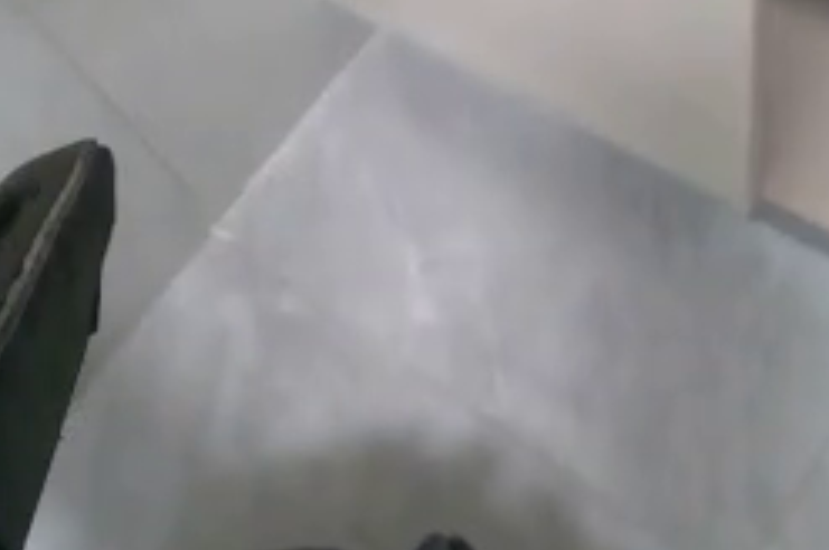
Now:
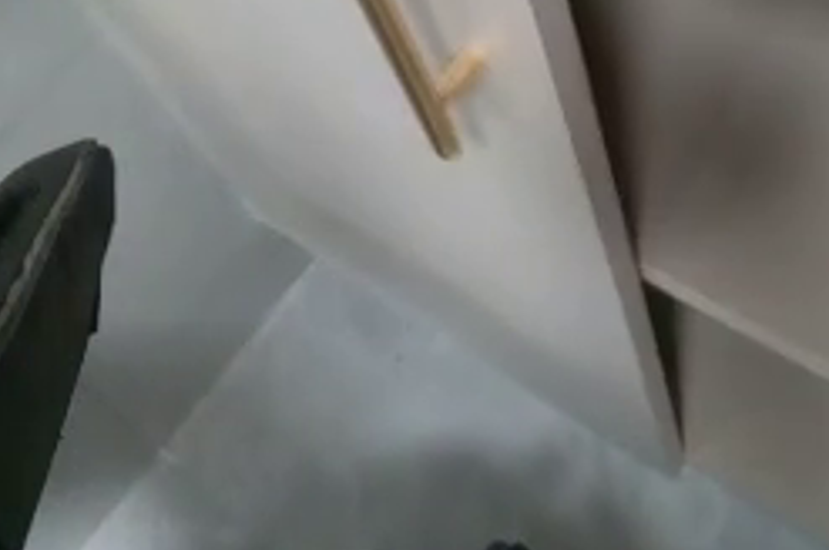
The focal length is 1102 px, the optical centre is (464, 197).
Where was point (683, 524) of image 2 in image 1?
[739, 286]
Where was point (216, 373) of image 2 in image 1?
[276, 150]
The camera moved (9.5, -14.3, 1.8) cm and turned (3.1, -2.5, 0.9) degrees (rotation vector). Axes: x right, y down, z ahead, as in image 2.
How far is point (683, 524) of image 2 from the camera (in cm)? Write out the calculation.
Same point in image 1: (739, 286)
Lens distortion: small
With the camera's turn undone = (739, 286) rotated by (-3.1, 2.5, -0.9) degrees = (794, 343)
Disparity in y = 343 - 524 = -181 px
Pixels from centre = 343 - 197 = 146 px
Depth = (focal length * move down - pixels from centre * move ahead) / disparity = (1102 * (-14.3) - 146 * 1.8) / (-181) = (-15758.6 - 262.8) / (-181) = -16021.4 / (-181) = 88.5 cm
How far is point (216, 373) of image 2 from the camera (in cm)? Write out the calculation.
Same point in image 1: (276, 150)
Lens distortion: small
With the camera's turn undone = (276, 150) rotated by (-3.1, 2.5, -0.9) degrees = (325, 212)
Disparity in y = 212 - 373 = -161 px
Pixels from centre = 212 - 197 = 15 px
Depth = (focal length * move down - pixels from centre * move ahead) / disparity = (1102 * (-14.3) - 15 * 1.8) / (-161) = (-15758.6 - 27) / (-161) = -15785.6 / (-161) = 98.0 cm
